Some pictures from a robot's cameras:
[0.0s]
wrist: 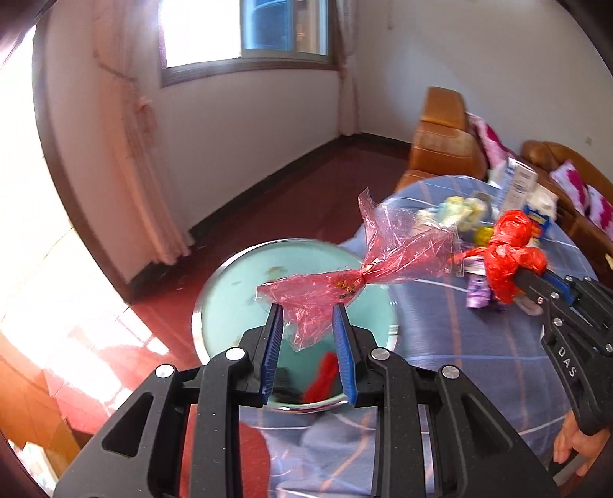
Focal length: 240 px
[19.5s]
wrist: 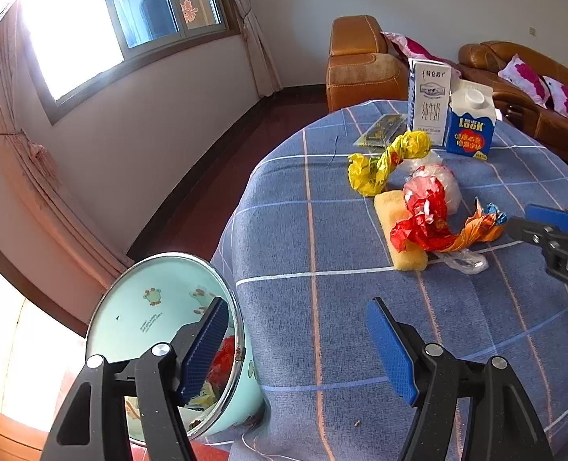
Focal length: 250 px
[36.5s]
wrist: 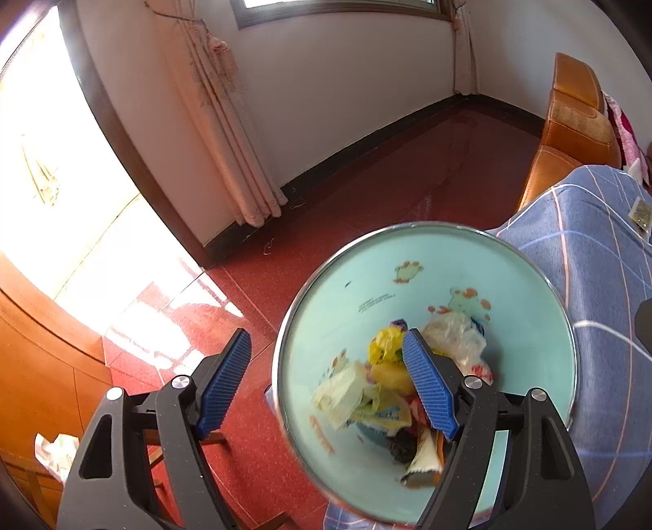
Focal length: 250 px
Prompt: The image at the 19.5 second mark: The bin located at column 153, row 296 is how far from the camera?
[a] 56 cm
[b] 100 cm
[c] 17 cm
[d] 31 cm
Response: [d]

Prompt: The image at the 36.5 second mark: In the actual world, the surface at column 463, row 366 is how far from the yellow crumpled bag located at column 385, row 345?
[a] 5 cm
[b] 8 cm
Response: [b]

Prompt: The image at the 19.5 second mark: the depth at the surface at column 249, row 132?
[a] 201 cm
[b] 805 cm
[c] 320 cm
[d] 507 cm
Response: [a]

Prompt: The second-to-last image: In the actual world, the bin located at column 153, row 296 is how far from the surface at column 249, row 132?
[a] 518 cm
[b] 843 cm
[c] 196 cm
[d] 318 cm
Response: [c]

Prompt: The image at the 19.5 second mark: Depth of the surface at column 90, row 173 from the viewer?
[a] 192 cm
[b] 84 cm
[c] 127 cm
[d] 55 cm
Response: [b]

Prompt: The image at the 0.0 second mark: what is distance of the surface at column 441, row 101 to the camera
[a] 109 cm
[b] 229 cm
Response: [a]

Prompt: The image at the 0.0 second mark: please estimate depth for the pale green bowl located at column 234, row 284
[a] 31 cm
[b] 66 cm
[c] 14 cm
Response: [a]

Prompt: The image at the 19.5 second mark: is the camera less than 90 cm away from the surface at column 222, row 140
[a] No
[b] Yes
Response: [a]

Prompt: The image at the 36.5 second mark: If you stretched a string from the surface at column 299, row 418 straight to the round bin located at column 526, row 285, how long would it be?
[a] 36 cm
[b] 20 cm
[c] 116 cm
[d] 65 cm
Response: [b]

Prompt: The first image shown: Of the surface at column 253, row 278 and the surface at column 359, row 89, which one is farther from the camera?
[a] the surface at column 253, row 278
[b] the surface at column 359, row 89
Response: [b]

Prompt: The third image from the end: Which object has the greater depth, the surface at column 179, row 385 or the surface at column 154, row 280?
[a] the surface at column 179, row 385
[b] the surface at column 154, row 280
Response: [b]

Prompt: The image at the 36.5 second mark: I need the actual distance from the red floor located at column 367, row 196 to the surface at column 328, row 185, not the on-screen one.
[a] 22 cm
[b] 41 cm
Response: [a]

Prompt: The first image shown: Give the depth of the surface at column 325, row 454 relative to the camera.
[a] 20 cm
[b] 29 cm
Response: [a]

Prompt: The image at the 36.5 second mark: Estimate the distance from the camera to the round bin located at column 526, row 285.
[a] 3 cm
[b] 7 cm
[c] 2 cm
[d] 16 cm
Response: [d]

